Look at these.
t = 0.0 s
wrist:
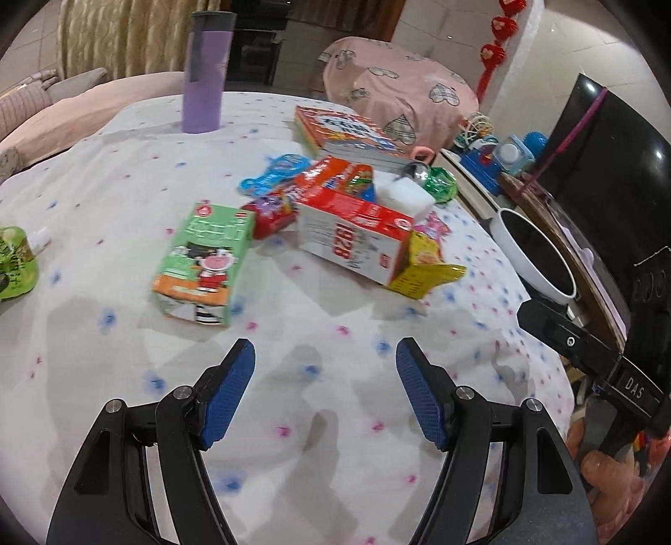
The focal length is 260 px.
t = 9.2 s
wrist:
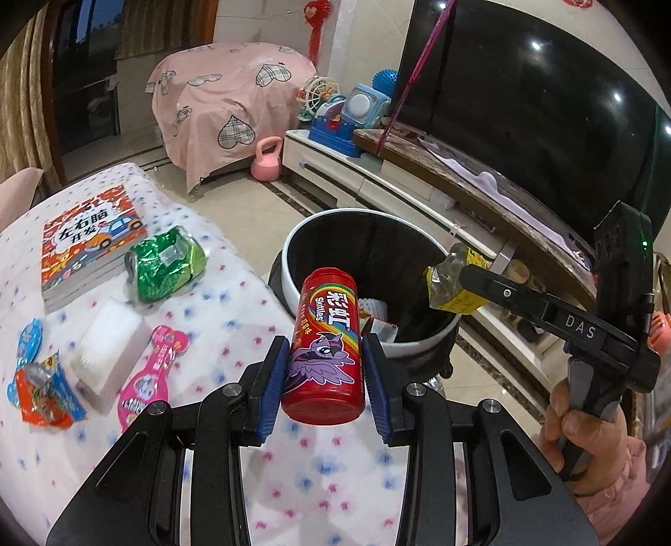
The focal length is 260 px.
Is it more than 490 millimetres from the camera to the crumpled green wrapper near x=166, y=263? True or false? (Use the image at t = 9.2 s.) false
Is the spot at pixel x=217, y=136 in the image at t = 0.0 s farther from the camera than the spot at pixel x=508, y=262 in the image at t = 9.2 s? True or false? false
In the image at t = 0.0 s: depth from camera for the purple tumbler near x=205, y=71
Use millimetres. about 238 millimetres
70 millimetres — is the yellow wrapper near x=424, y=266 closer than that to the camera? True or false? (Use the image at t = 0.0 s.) false
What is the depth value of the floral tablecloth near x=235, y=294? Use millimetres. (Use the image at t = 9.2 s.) about 237 millimetres
